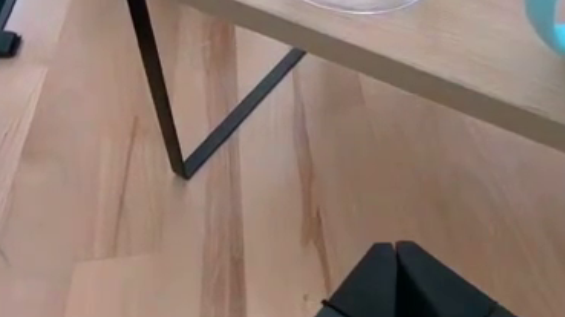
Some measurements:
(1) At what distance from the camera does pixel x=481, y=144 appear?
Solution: 34.2cm
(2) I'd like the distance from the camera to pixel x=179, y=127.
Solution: 35.9cm
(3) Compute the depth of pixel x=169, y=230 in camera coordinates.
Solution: 30.4cm
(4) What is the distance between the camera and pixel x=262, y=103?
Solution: 37.4cm
